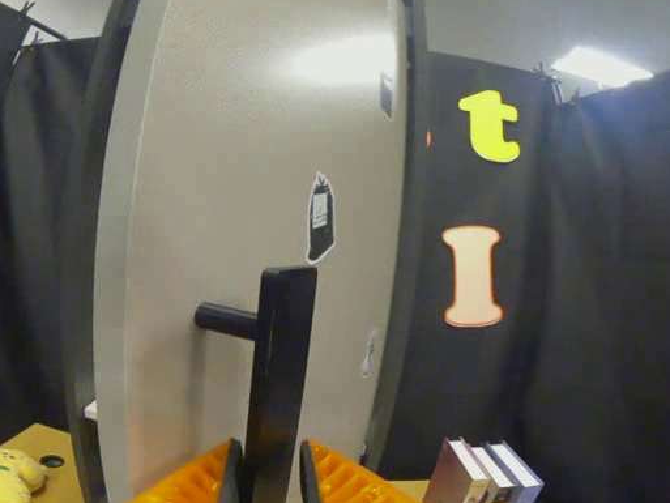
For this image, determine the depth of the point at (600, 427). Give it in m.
~0.86 meters.
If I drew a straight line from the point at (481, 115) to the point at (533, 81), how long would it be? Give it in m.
~0.34 meters.
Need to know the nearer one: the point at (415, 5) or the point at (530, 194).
The point at (415, 5).
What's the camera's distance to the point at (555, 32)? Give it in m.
~2.40 meters.
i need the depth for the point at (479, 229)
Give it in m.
~1.26 meters.
